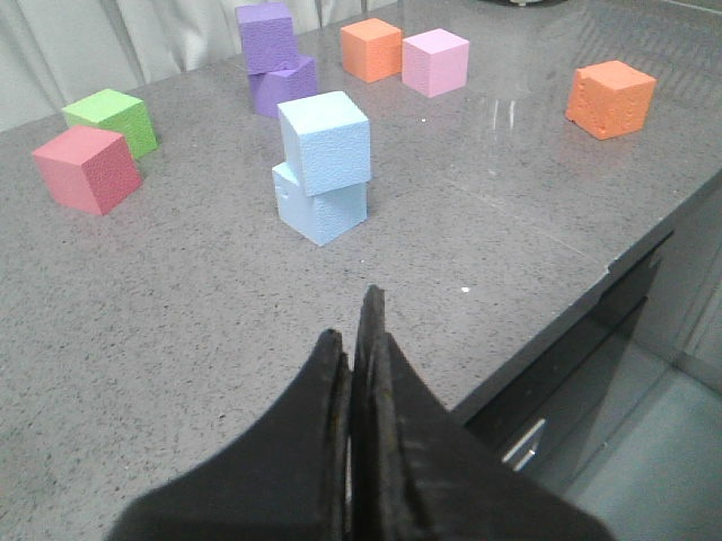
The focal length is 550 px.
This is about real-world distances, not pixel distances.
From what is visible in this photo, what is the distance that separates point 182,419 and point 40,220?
298 mm

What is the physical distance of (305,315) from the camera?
441 mm

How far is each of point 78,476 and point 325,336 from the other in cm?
30.6

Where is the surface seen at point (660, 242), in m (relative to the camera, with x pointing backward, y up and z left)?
(-0.553, 0.003, -0.296)

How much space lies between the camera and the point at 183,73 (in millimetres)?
804

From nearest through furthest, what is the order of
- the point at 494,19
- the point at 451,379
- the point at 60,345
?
the point at 451,379, the point at 60,345, the point at 494,19

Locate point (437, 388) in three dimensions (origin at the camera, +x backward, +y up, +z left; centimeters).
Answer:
(-38.5, -9.9, -5.2)

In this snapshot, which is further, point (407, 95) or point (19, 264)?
point (407, 95)

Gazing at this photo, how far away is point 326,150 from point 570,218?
243 mm

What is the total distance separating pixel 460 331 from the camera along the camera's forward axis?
42.2cm

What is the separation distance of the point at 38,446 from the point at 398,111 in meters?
0.518

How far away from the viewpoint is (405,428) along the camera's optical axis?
0.079 m

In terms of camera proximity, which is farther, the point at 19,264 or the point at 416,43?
the point at 416,43

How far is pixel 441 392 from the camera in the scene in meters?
0.382

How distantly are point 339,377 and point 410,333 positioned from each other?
0.321m

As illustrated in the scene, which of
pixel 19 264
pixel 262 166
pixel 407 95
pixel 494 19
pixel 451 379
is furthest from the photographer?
pixel 494 19

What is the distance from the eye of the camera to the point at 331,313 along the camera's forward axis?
0.441 m

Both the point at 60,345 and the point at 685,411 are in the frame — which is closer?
the point at 60,345

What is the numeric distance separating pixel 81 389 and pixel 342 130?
0.269 metres

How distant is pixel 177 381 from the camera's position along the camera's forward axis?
0.397 metres

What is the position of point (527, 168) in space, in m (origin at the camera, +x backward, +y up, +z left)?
(-0.588, 0.082, -0.175)

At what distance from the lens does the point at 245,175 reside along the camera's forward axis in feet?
1.959

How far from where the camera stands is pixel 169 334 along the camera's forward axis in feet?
1.411
